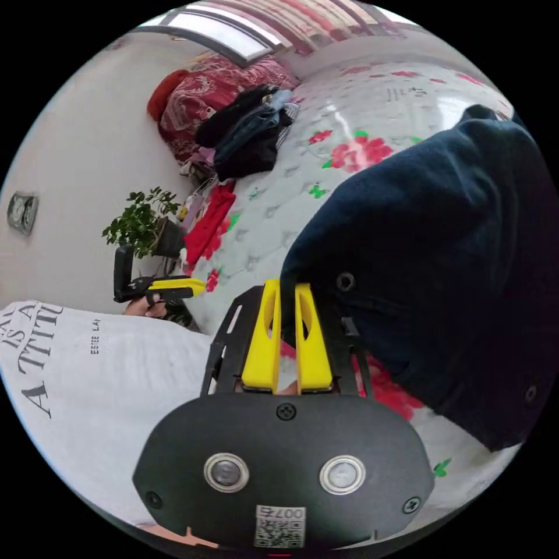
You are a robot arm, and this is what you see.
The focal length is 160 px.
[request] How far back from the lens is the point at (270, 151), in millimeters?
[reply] 454mm
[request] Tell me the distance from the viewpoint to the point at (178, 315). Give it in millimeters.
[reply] 1190mm
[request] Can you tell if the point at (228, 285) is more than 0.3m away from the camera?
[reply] Yep
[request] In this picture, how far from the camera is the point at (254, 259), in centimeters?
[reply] 41.2cm
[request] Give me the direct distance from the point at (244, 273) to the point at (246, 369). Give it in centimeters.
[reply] 37.9cm
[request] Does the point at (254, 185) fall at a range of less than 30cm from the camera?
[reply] Nope
